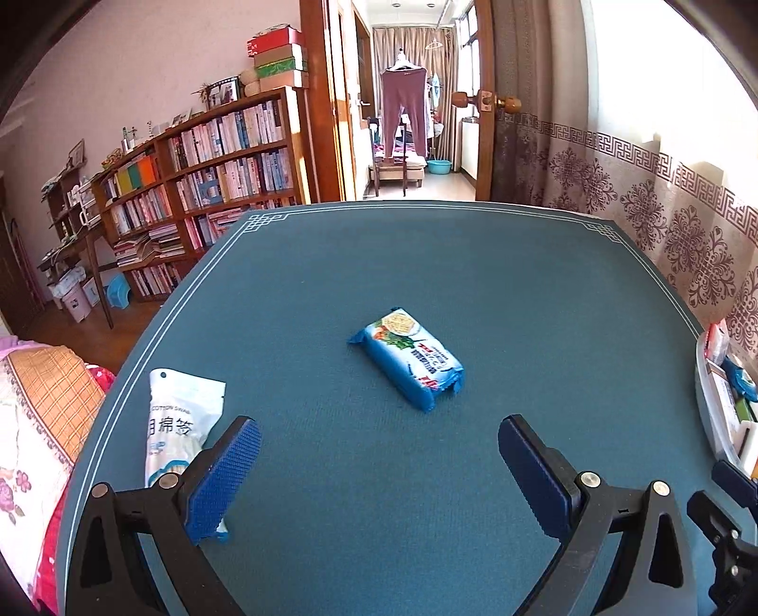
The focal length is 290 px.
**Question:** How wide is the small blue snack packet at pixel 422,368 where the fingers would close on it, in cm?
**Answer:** That'd be about 4.6 cm.

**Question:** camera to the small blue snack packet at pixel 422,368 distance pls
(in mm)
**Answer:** Close to 205 mm.

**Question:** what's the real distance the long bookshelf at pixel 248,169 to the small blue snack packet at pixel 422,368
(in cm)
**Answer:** The distance is about 144.7 cm.

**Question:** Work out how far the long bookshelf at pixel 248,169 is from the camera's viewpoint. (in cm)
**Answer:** Roughly 117.2 cm from the viewpoint.

